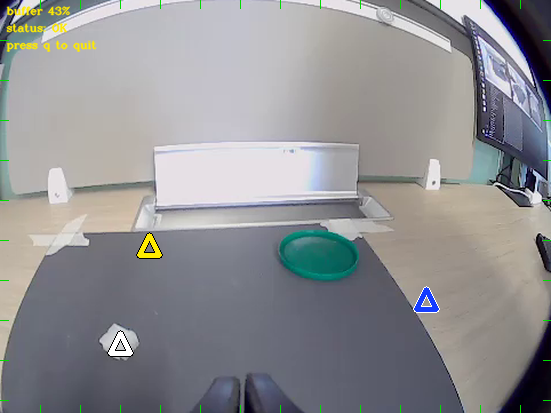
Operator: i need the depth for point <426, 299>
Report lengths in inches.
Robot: Approximately 10.8 in
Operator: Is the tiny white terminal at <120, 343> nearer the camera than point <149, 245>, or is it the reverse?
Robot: The tiny white terminal at <120, 343>
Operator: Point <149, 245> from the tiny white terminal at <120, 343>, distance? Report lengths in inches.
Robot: Approximately 6.3 in
